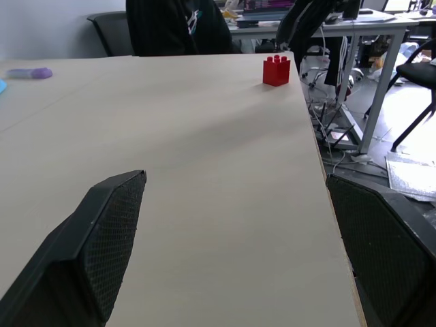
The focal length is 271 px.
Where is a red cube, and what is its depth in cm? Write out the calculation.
Position in the image: (276, 70)
Endpoints: (276, 54), (276, 86)
Apparent size = 86 - 54 = 32 px
Real size ≈ 5.1 cm
Depth = focal length * real size / apparent size = 271 * 5.1 / 32 = 43.2 cm
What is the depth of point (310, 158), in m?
0.258
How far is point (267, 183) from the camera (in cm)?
22.9
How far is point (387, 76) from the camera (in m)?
1.341
